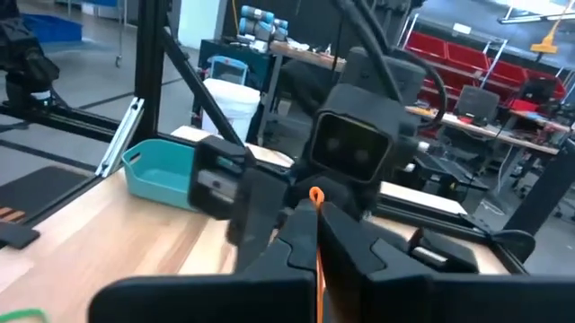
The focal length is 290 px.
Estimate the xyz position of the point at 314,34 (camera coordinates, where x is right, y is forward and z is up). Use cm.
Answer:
(24.0, 265.1, 116.9)

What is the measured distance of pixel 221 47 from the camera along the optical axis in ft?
7.909

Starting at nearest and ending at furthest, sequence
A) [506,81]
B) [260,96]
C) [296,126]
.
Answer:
1. [260,96]
2. [296,126]
3. [506,81]

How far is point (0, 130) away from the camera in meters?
1.888

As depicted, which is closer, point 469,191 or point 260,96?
point 469,191

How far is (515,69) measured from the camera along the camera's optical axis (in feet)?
12.061

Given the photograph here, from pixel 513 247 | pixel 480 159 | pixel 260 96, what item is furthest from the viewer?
pixel 480 159

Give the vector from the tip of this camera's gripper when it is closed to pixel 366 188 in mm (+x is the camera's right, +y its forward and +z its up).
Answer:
(39, 77, 2)

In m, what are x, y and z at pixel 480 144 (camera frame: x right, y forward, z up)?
(2.203, 3.329, 0.204)

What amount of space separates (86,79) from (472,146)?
14.225 ft

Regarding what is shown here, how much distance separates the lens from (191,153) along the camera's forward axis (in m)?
0.507

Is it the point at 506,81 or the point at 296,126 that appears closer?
the point at 296,126

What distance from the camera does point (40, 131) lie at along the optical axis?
6.649 feet

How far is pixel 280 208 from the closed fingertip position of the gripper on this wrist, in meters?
0.063

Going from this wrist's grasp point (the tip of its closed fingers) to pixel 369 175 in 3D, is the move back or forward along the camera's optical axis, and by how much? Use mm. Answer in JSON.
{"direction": "forward", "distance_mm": 71}

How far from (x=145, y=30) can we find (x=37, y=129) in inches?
86.53

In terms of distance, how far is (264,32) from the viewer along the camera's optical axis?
2453 mm

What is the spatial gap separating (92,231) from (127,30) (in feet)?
16.708

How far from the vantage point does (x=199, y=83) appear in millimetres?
511

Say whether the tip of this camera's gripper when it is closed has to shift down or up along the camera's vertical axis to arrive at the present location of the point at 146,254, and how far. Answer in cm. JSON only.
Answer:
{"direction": "down", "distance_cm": 9.3}

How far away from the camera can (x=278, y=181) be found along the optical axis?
17.4 cm

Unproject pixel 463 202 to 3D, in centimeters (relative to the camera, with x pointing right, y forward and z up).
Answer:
(124.4, 206.5, -28.3)

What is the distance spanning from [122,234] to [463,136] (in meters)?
3.733

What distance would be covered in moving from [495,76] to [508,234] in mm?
4075

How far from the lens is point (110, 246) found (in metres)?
0.349

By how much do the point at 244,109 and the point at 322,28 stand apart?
110.3cm

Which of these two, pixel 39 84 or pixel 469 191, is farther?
pixel 469 191
